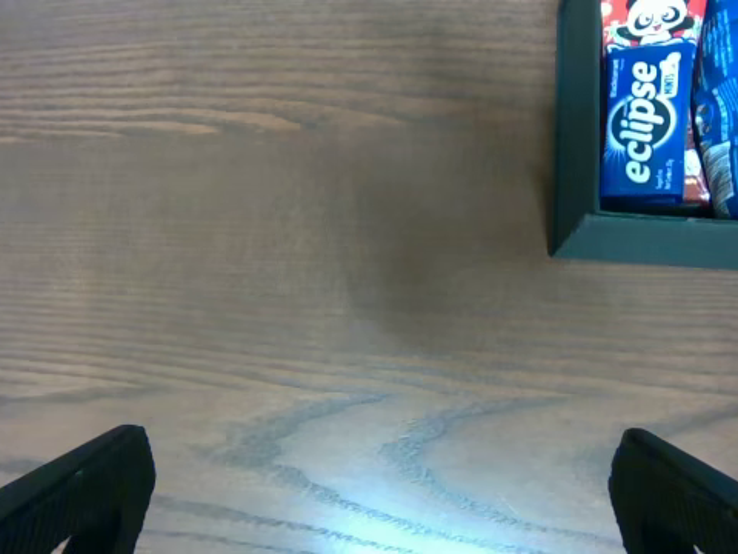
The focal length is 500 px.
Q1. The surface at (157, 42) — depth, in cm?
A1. about 38.6 centimeters

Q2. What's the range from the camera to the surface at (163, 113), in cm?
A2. about 37.1 centimeters

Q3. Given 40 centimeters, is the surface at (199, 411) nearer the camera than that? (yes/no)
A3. yes

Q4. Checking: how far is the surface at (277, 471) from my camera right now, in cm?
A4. about 30.3 centimeters

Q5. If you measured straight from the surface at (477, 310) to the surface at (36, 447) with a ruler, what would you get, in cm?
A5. about 30.1 centimeters

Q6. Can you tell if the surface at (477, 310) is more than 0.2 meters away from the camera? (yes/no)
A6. yes

